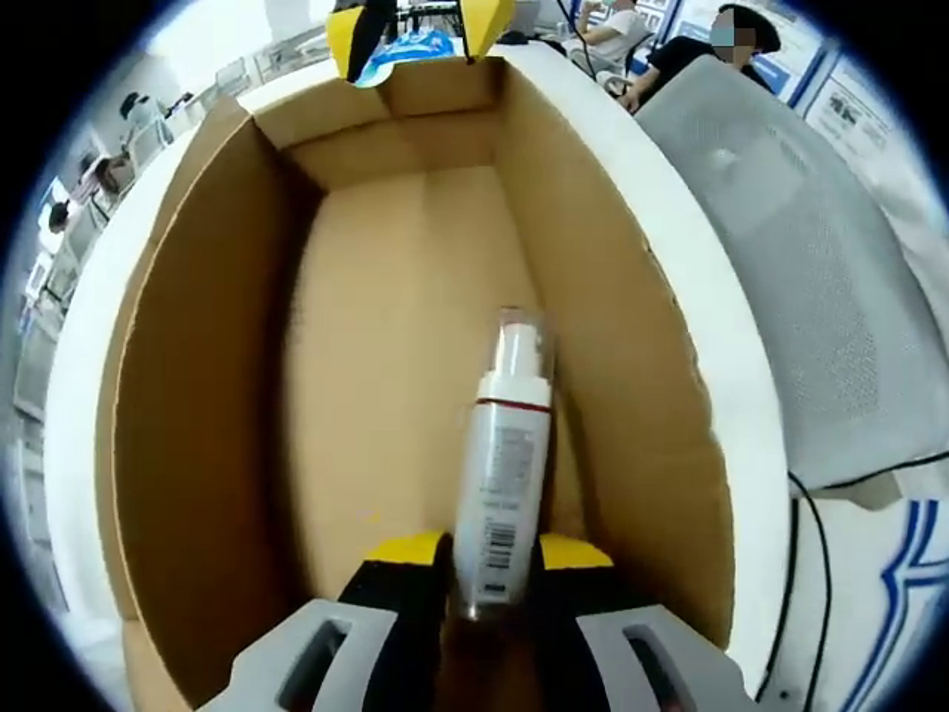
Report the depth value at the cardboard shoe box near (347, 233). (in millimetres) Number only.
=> 157
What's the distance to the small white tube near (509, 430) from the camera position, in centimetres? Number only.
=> 10.4
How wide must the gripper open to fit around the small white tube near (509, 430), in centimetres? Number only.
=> 2.6
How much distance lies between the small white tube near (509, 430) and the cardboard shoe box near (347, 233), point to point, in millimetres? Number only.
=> 151
